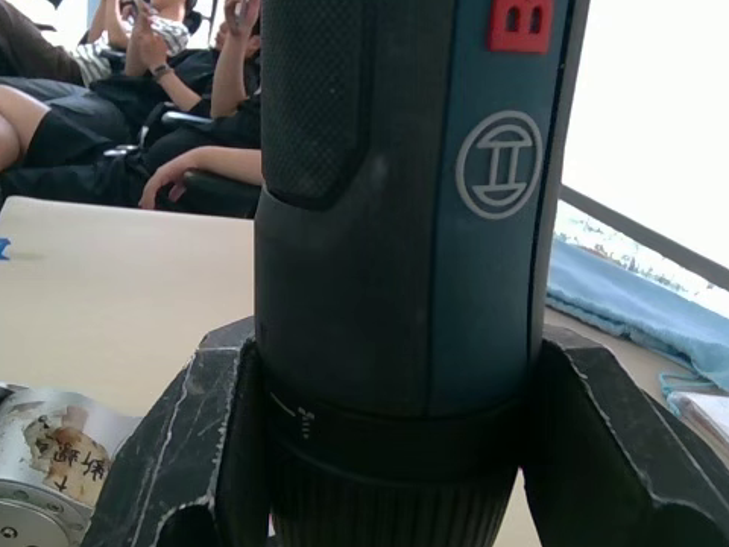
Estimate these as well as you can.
Which is further off, the spot at pixel (656, 359) or the spot at pixel (214, 351)? spot at pixel (656, 359)
How far does the spot at pixel (515, 380) lie from the point of view of this shot in millimetres? Just the number. 77
Can you tell how far the spot at pixel (488, 310) is from the camera in millimetres? Just the number. 69
Give the 3D distance separating the spot at pixel (656, 359) and the spot at pixel (214, 351). (in millimetres) Just the number. 672
What's the camera depth reading for the spot at pixel (315, 152) in millimetres? Just the number. 65
Is the spot at pixel (310, 483) more than 50 millimeters from where the picture was taken? Yep.
